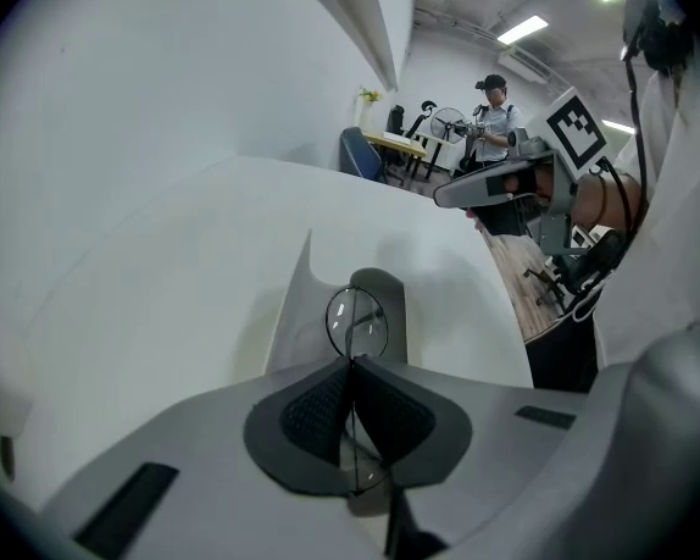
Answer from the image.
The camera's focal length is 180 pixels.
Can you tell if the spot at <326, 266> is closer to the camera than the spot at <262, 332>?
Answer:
no
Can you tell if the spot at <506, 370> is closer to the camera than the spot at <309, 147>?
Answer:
yes
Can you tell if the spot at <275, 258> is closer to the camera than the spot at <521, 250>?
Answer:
yes
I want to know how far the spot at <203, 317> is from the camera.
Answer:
Approximately 0.134 metres.
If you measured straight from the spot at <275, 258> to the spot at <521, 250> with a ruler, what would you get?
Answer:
Around 3.307 metres, point to point.
